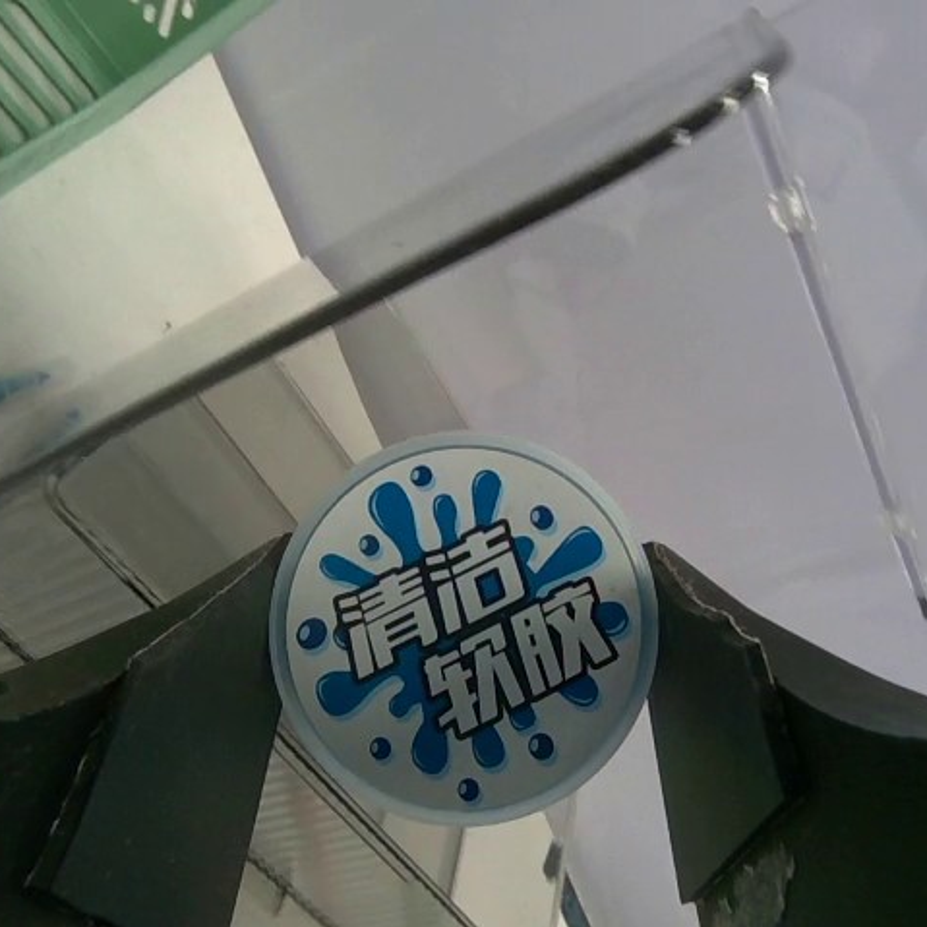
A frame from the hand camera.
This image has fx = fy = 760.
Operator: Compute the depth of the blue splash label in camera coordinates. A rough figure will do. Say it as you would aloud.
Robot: One hundred thirty-six millimetres
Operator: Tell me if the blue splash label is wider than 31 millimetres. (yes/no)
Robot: Yes
